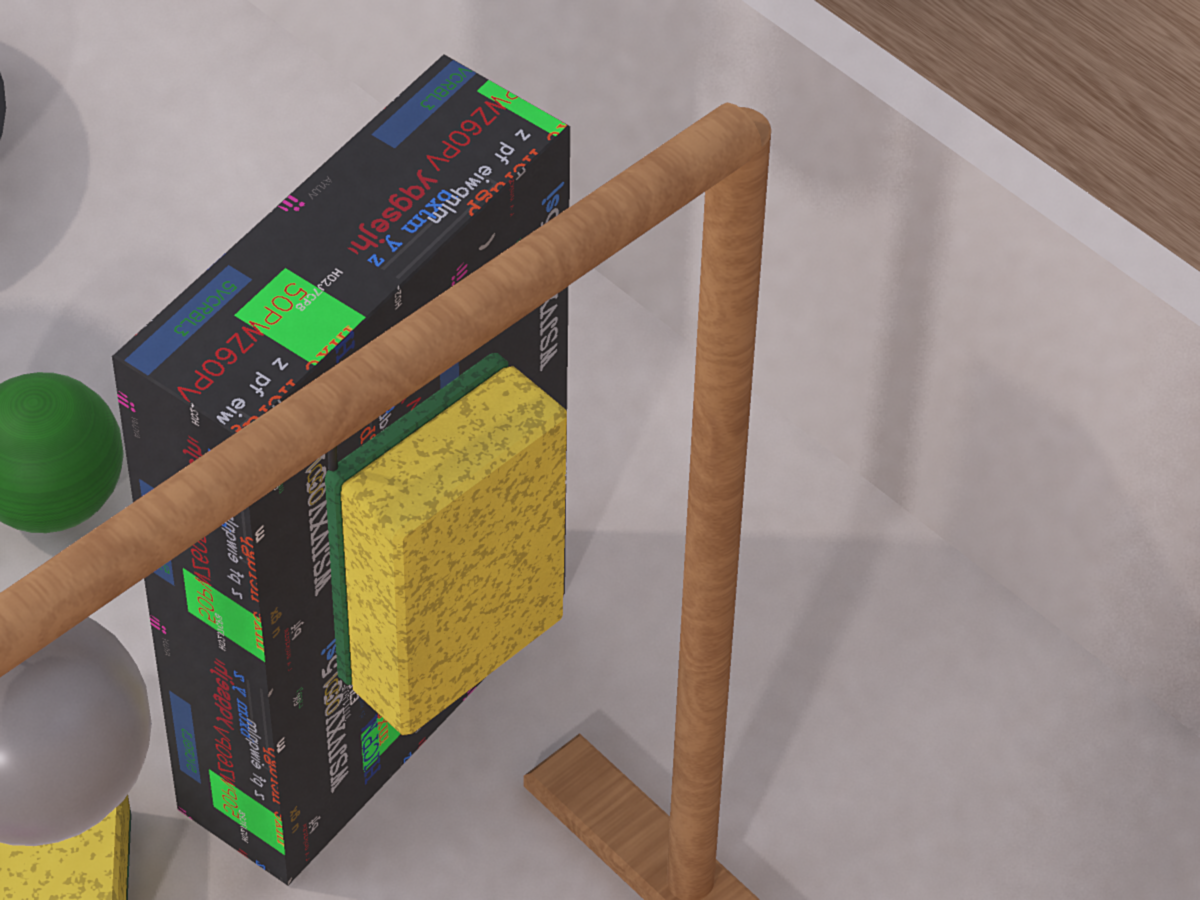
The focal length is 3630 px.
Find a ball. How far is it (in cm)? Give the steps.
Pixel: (55, 452)
Edge pixels: (61, 530), (62, 375)
Span in the image = sqrt((62 - 61)**2 + (530 - 375)**2) = 155 px
Real span ~ 6.4 cm
Depth = focal length * real span / span in the image = 3630 * 6.4 / 155 = 149.9 cm
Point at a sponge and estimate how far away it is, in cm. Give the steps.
Pixel: (448, 542)
Edge pixels: (335, 628), (565, 452)
Span in the image = sqrt((565 - 335)**2 + (628 - 452)**2) = 290 px
Real span ~ 9.0 cm
Depth = focal length * real span / span in the image = 3630 * 9.0 / 290 = 112.7 cm
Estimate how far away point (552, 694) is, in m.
1.474
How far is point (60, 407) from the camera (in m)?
1.478
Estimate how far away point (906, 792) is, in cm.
144.7
